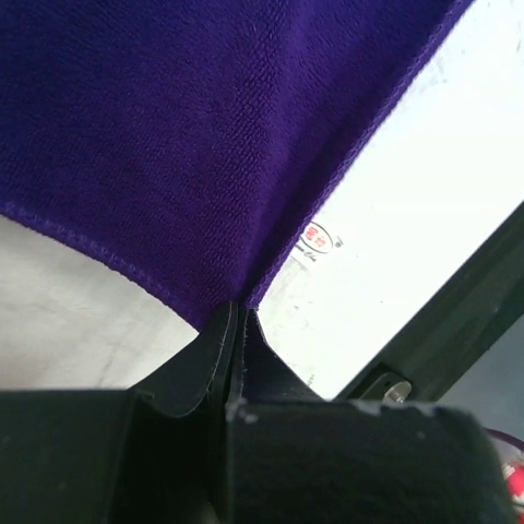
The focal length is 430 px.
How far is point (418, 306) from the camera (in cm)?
29.3
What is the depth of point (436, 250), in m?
0.268
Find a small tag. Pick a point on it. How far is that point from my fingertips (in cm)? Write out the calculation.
Where the fingertips would meet: pixel (237, 316), depth ≈ 14.9 cm
Small tag: pixel (318, 240), depth ≈ 21.8 cm
Forward = object depth - fingertip depth = 21.8 - 14.9 = 6.9 cm
Right of the fingertips ≈ 3.8 cm
Down from the fingertips ≈ -3.0 cm
Total distance = sqrt(forward^2 + right^2 + down^2) = sqrt(6.9^2 + 3.8^2 + (-3.0)^2) = 8.4 cm
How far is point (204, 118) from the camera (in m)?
0.141
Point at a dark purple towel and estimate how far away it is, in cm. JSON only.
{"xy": [168, 137], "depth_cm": 14.0}
